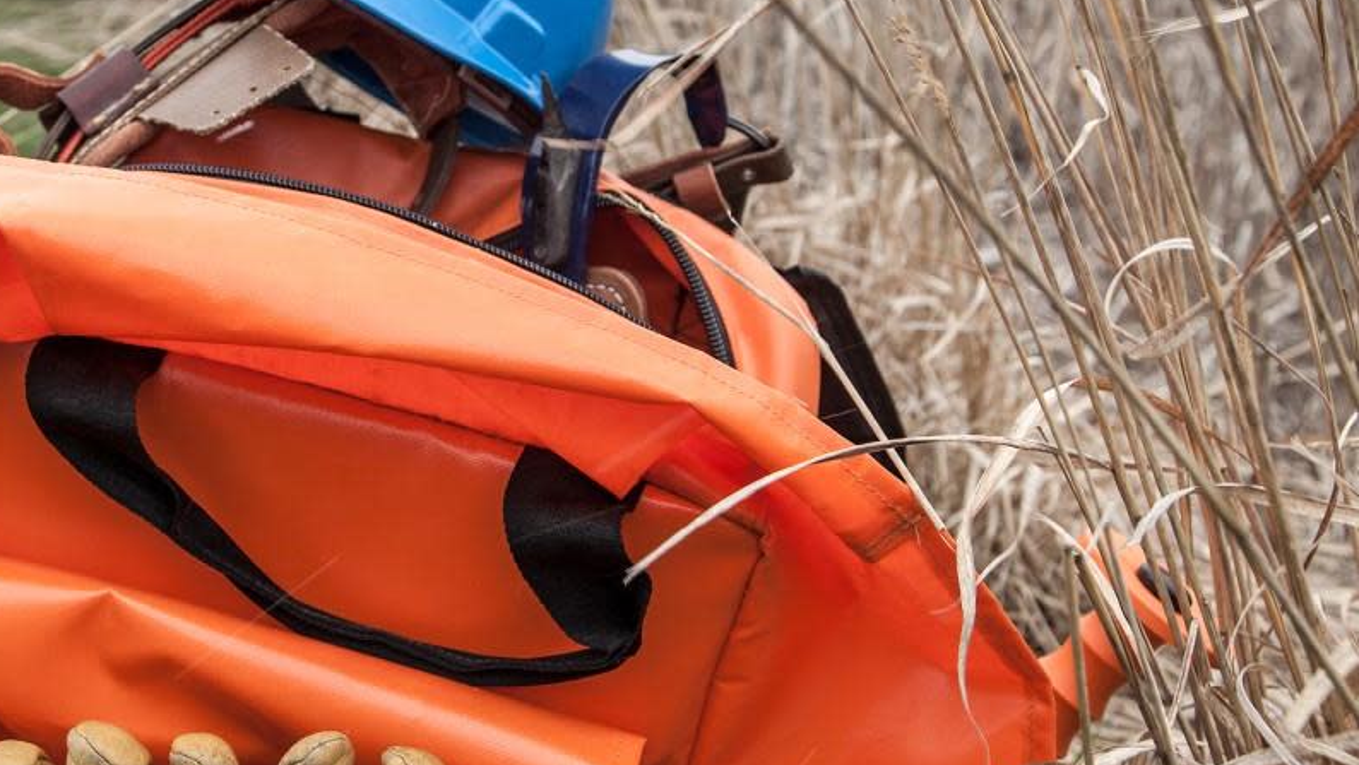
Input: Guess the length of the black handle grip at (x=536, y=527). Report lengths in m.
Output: ~0.31 metres.
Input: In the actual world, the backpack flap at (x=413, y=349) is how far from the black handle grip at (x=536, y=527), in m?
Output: ~0.10 metres.
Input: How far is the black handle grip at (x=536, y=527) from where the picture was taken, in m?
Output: ~1.22 metres.
